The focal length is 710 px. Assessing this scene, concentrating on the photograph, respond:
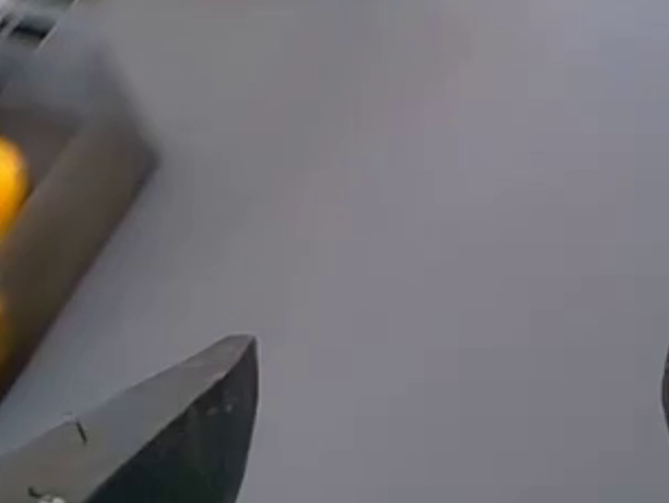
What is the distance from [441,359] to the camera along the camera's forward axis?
0.954 feet

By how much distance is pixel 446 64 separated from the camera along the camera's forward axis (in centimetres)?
37.1

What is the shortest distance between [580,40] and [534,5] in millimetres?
37

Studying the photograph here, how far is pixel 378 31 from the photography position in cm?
39.5

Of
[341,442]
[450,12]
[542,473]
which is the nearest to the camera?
[542,473]

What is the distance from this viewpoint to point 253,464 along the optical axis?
288mm

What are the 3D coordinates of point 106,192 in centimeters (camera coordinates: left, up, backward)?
(10.9, 2.8, -35.3)

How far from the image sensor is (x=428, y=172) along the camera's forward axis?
33.9cm

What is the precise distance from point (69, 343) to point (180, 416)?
0.281m

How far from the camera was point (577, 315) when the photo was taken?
0.286 m

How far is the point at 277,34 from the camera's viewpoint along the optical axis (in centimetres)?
41.3

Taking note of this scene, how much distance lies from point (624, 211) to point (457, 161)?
0.081m

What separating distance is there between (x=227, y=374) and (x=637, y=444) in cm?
21.4

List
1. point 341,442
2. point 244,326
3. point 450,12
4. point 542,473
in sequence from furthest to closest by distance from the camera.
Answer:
point 450,12 → point 244,326 → point 341,442 → point 542,473

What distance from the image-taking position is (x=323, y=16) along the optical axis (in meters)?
0.412

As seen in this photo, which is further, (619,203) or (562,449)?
(619,203)

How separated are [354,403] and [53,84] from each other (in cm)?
24.4

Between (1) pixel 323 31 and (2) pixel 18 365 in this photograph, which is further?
(1) pixel 323 31

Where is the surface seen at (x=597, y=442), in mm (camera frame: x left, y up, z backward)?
(-99, -72, -259)

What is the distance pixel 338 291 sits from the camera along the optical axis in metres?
0.318

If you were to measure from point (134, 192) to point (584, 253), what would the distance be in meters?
0.224

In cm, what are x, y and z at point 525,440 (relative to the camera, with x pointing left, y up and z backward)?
(-7.3, -7.2, -26.6)

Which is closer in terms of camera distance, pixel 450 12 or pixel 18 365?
pixel 18 365
